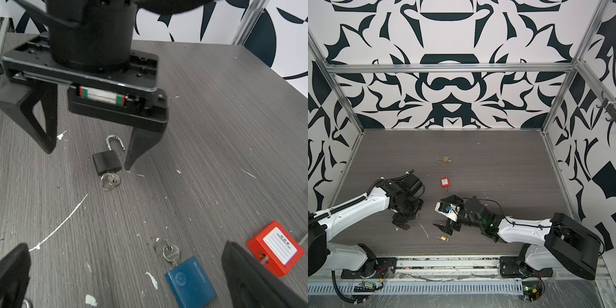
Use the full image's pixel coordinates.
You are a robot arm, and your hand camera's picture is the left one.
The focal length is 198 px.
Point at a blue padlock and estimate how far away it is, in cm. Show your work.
Location: (190, 285)
Opposite edges: (175, 295), (207, 277)
Size in pixels = √((207 - 175)² + (295 - 277)²) = 37 px
True size ≈ 3.6 cm
Distance = focal length · true size / size in pixels = 198 · 3.6 / 37 = 19.3 cm
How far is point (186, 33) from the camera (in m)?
0.665
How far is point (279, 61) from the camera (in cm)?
61.1
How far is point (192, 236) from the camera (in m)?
0.233
